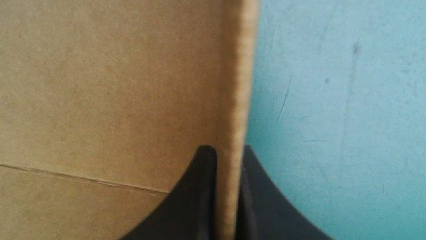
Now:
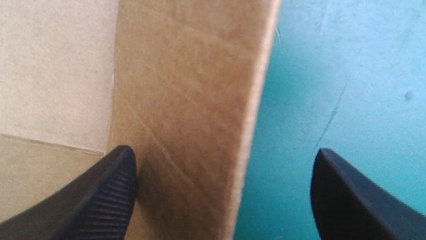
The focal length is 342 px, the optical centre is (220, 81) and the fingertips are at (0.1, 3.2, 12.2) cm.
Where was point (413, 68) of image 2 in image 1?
[326, 64]
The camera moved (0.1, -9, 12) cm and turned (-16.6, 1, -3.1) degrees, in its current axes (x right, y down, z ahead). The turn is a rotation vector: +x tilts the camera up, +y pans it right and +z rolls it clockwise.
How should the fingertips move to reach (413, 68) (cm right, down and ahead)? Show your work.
Match in image 1: (326, 64)
Lens distortion: small
Without the rotation = (326, 64) rotated by (16.6, -1, 3.1) degrees = (329, -33)
Disparity in y = -33 - 68 = -101 px
Pixels from centre = -33 - 81 = -114 px
Depth = (focal length * move down - pixels from centre * move ahead) / disparity = (342 * (-9) - (-114) * 12) / (-101) = (-3078 - (-1368)) / (-101) = -1710 / (-101) = 16.9 cm
Right of the camera = (x - centre x) * depth / focal length = (413 - 220) * 16.9 / 342 = 9.5 cm
Down from the camera = (y - centre y) * depth / focal length = (68 - 81) * 16.9 / 342 = -0.6 cm
From the fingertips = (right, down, depth) - fingertips = (9.5, -0.6, 16.9) - (0.1, 3.2, 12.2) = (9.4, -3.8, 4.7) cm
Between the fingers? no
